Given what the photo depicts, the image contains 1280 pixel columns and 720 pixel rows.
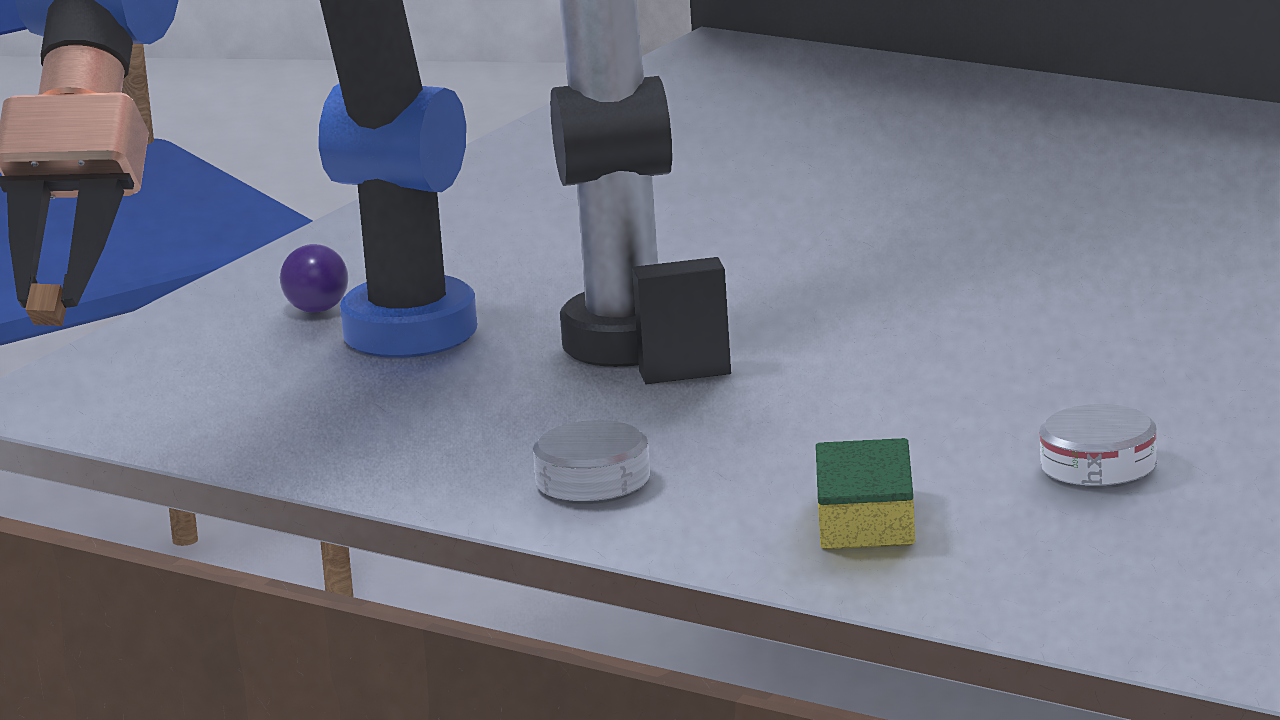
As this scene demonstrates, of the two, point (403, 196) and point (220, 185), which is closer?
point (403, 196)

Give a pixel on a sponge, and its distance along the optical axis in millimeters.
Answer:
[865, 494], 3073 millimeters

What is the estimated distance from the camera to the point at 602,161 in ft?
11.145

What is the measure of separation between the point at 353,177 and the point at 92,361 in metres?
0.268

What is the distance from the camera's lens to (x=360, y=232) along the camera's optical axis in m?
3.791

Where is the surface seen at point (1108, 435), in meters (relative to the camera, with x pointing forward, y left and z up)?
(3.161, -0.340, -0.055)

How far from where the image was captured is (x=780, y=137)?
3960 millimetres

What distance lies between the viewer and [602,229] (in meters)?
3.429

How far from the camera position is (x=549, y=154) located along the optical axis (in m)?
3.957

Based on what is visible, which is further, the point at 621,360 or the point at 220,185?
the point at 220,185

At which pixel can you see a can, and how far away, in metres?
(591, 461), 3.181 metres

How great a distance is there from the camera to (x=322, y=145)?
3466mm

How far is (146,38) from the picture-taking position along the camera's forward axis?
3142 mm

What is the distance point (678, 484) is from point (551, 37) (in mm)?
3148

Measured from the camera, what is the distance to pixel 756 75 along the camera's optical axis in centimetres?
413.9

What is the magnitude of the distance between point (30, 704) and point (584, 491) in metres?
0.448

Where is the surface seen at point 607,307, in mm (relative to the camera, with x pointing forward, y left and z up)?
(3453, 26, 42)

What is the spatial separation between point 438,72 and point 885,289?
2810mm

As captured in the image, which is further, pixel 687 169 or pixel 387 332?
pixel 687 169
